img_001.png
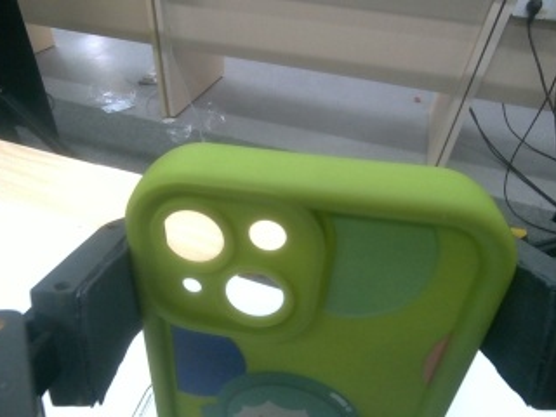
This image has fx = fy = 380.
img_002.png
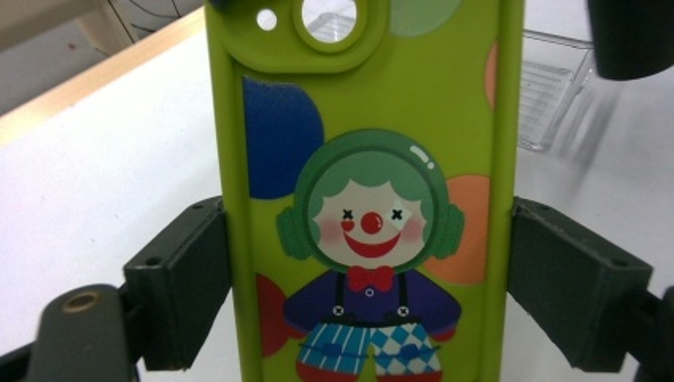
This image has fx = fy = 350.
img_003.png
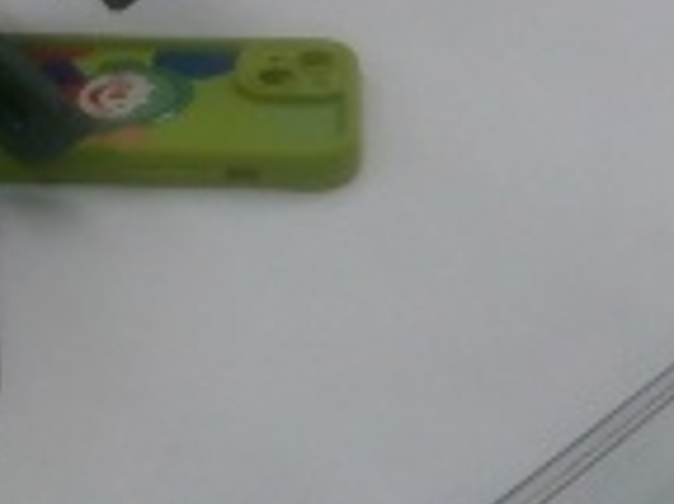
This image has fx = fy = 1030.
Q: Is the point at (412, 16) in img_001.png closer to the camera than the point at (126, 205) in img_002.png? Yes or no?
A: no
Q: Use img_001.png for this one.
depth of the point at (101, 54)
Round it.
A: 2.3 meters
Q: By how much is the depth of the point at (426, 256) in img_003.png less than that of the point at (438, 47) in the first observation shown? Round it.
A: 1.0 meters
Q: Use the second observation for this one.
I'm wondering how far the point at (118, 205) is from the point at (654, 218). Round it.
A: 0.3 meters
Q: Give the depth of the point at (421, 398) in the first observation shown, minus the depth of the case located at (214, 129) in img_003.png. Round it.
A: -0.2 meters
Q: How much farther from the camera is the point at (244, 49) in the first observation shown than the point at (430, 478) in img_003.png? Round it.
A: 1.3 meters
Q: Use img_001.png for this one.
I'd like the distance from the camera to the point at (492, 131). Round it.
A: 1.9 meters
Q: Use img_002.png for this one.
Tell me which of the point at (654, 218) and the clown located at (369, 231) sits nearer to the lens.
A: the clown located at (369, 231)
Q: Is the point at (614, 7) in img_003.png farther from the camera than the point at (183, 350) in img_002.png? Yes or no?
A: yes
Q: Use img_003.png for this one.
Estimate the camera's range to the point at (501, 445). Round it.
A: 0.2 meters
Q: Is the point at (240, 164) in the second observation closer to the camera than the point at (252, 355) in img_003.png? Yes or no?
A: yes
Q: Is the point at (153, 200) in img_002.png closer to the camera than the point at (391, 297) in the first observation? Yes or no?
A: no
